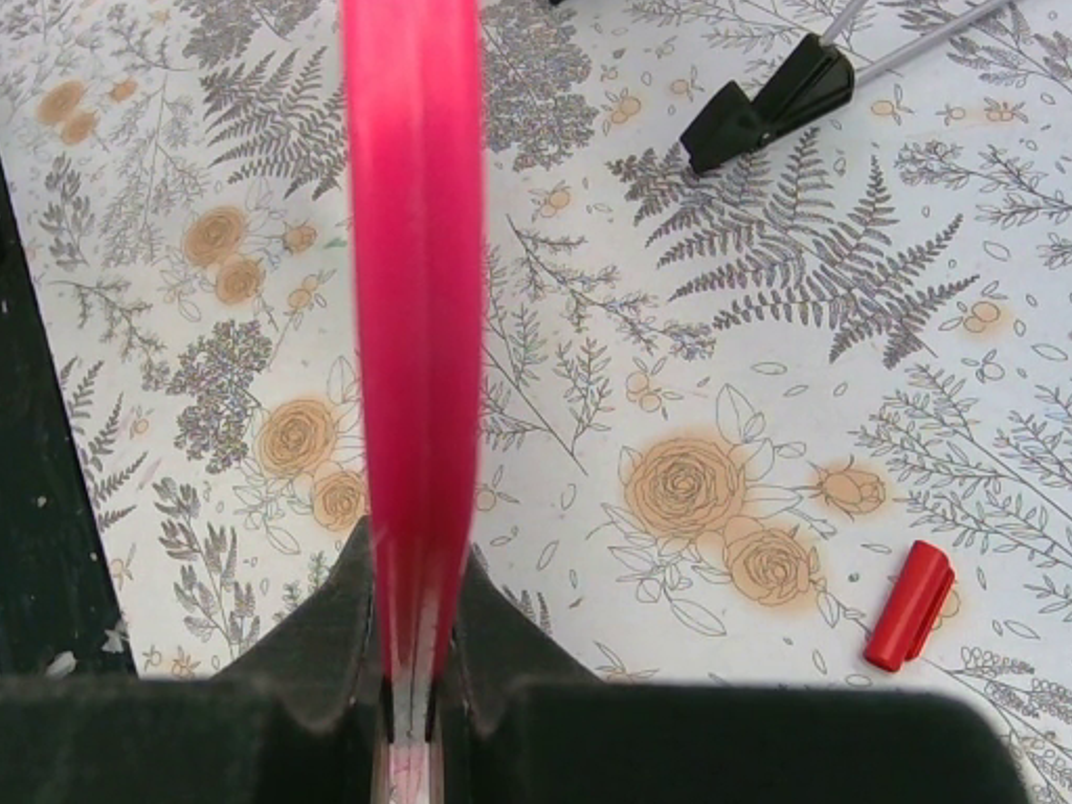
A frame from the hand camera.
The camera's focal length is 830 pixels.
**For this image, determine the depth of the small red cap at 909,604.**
About 25.8 cm from the camera.

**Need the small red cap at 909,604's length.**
It comes to about 4.3 cm.

